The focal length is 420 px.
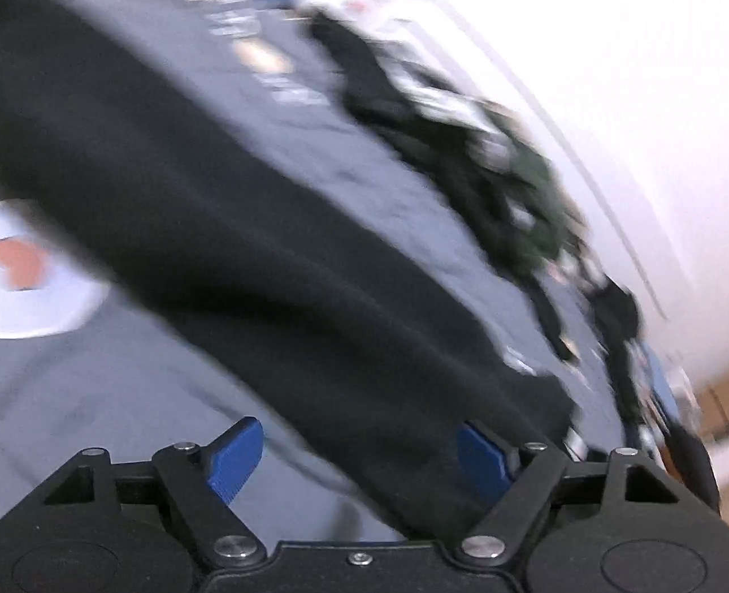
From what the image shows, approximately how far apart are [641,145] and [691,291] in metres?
0.709

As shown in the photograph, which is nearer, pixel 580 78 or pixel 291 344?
pixel 291 344

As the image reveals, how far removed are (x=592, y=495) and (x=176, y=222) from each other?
162mm

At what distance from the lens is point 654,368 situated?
1.038 metres

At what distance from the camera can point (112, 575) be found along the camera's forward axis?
4.4cm

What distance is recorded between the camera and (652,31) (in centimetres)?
115.7

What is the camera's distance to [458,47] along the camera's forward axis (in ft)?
4.602

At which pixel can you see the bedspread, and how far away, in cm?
[38, 402], 9.7 cm

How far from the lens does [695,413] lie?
58.00 inches

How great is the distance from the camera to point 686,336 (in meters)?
1.592

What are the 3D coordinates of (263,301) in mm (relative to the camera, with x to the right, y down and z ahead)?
(-41, 2, 169)

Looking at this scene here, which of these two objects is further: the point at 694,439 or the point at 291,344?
the point at 694,439

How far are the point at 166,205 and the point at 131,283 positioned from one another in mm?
33

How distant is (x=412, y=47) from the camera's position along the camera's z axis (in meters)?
1.436

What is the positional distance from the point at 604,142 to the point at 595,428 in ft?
4.066

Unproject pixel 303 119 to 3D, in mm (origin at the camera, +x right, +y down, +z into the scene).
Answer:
(-56, -164, 363)

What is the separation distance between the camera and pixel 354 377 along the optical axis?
0.187 m

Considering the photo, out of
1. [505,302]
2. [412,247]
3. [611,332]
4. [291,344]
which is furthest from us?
[611,332]
